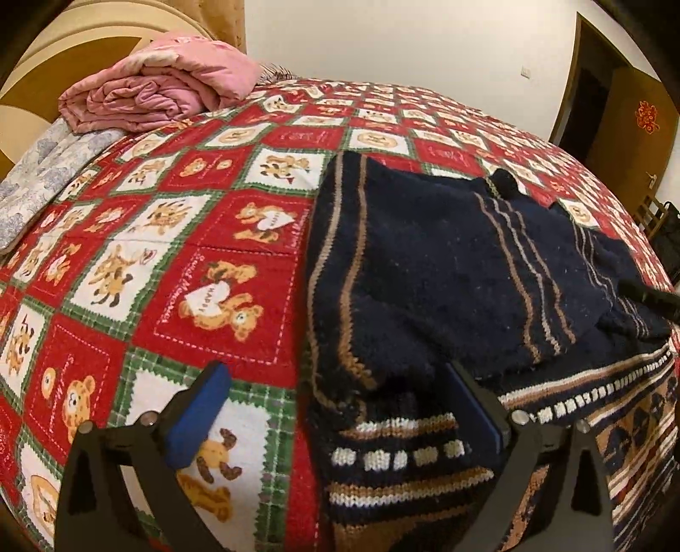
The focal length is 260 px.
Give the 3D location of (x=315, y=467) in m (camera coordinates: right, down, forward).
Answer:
(-0.007, 0.071, 0.087)

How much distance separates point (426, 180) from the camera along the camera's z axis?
0.208m

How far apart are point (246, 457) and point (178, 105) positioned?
23.78 inches

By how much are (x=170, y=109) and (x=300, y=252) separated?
0.515 meters

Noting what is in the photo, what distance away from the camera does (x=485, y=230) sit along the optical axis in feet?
0.532

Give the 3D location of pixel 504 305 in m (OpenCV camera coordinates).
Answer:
(0.095, 0.009, 0.120)

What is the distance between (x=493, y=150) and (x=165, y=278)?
1.863 ft

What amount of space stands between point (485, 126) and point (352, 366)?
0.832m

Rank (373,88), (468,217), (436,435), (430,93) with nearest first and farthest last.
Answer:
(436,435) < (468,217) < (373,88) < (430,93)

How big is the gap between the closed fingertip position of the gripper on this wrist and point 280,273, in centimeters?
5.9

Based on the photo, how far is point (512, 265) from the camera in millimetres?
142

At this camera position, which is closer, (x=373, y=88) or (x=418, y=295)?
(x=418, y=295)

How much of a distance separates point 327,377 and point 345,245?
0.247 feet

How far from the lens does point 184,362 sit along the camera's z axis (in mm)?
110

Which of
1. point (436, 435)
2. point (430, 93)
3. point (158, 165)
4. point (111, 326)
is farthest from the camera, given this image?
point (430, 93)

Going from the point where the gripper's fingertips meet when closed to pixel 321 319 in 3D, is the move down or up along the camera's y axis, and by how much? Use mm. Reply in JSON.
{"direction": "up", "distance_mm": 22}

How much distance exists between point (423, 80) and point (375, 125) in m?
1.640

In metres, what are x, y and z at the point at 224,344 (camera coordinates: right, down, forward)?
(-0.054, 0.027, 0.120)

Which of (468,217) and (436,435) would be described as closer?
(436,435)

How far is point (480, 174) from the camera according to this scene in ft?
0.883

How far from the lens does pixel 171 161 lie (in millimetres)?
253

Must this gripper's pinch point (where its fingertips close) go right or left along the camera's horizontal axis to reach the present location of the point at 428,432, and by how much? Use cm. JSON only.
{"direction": "right", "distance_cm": 3.9}

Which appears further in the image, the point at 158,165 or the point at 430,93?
the point at 430,93

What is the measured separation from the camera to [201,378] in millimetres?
89

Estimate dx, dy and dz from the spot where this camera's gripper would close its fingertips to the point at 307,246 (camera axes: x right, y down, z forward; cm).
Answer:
(-1.4, -6.1, 2.1)

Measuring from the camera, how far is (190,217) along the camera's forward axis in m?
0.185

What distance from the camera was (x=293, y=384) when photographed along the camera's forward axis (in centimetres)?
11.1
